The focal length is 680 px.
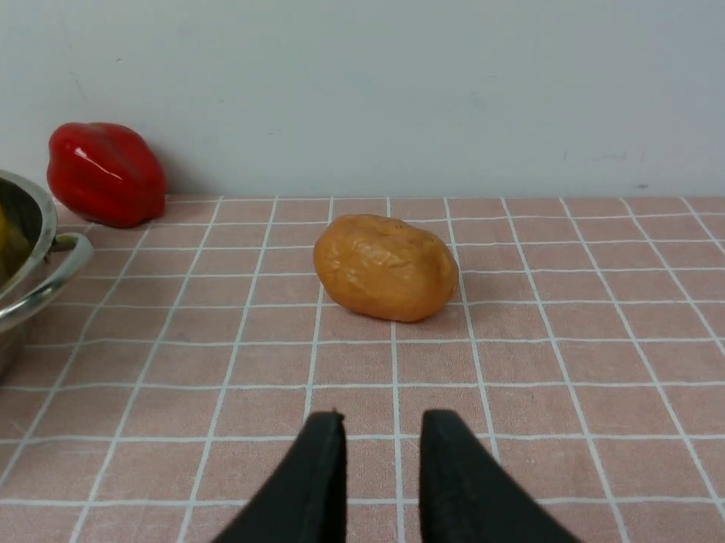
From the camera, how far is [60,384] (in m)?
0.351

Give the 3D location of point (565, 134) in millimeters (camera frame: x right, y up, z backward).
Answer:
(152, 103, -518)

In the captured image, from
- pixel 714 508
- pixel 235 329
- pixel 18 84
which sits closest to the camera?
pixel 714 508

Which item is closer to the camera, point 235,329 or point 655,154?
point 235,329

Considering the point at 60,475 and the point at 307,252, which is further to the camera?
the point at 307,252

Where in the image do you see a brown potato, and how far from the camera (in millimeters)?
(386, 267), 364 millimeters

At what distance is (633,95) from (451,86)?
13.1 cm

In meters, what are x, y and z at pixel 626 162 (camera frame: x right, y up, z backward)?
(0.202, 0.083, -0.528)

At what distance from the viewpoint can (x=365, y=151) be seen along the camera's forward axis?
535mm

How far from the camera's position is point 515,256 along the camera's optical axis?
1.533 feet

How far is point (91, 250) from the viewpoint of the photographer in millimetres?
325

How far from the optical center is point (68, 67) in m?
0.510

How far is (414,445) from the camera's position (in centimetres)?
31.6

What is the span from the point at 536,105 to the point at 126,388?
345mm

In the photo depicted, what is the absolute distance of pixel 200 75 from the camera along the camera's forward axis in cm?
50.8

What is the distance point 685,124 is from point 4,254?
45.8 cm

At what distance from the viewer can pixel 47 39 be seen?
0.498 m

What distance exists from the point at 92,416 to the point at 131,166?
0.700 ft
